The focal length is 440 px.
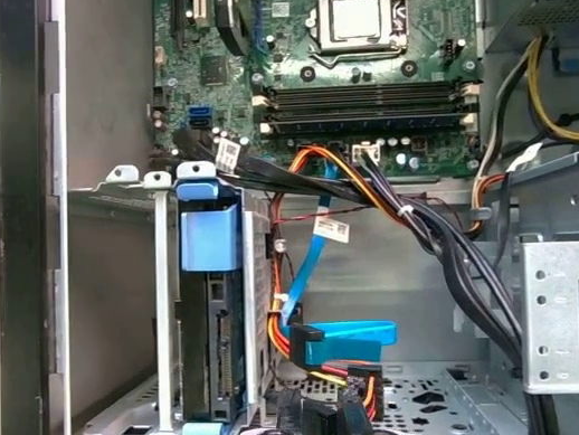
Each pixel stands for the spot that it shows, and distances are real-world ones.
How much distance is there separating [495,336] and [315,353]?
87 mm

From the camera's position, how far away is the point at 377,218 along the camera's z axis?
1.132ft

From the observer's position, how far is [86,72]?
259mm

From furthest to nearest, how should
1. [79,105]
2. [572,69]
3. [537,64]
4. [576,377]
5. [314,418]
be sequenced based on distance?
[572,69]
[537,64]
[79,105]
[576,377]
[314,418]

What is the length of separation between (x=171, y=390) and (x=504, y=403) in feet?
0.67

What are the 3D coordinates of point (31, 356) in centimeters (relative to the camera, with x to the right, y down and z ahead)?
(-10.7, 5.8, 18.1)

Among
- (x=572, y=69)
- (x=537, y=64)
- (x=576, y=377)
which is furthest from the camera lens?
(x=572, y=69)

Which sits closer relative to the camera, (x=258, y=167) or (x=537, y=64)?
(x=258, y=167)

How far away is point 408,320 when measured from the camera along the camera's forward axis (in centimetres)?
33.7

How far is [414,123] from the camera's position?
1.017 ft

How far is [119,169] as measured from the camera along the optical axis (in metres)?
0.20

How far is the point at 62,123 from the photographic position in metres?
0.19

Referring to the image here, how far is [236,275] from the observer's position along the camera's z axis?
20.5cm

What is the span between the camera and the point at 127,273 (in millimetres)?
299

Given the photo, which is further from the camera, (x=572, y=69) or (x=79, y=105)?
(x=572, y=69)

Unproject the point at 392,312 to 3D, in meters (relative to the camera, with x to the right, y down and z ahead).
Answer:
(0.080, 0.073, 0.339)

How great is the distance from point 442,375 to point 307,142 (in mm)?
200

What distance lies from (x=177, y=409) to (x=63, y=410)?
48 mm

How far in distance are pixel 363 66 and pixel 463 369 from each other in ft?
0.79

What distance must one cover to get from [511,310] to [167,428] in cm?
17.3

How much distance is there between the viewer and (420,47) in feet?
1.08

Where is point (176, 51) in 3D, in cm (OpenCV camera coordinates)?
(-8.8, -12.8, 34.8)

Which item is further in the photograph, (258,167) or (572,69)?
(572,69)
